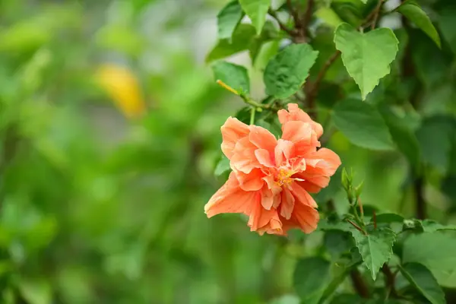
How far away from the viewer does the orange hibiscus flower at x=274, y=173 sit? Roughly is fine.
It's about 60 centimetres away.
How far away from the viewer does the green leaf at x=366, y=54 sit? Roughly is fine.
It's about 63 centimetres away.
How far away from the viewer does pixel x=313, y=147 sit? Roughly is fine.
It's about 60 centimetres away.
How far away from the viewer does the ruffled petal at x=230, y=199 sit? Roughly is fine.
It's about 61 centimetres away.
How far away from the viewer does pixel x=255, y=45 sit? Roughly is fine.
It's about 74 centimetres away.
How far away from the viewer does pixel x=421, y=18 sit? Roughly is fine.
It's about 67 centimetres away.
